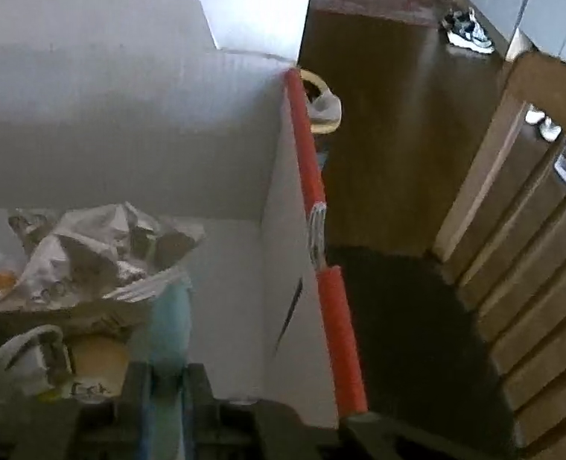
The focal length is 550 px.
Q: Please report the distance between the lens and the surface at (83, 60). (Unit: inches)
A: 9 inches
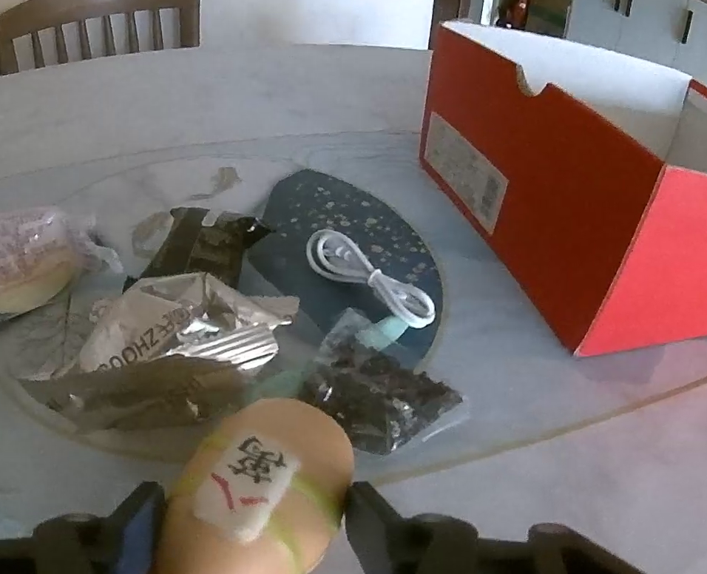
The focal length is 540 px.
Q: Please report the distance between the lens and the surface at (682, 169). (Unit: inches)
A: 7 inches
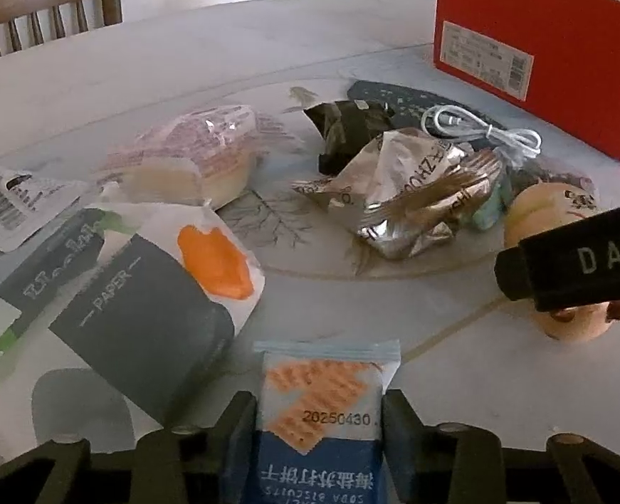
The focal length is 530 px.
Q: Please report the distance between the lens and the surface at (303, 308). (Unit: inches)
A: 8 inches
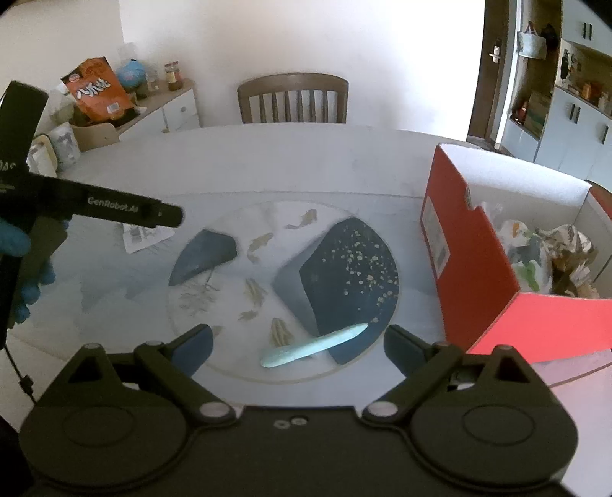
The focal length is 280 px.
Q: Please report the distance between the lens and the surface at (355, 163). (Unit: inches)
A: 17 inches
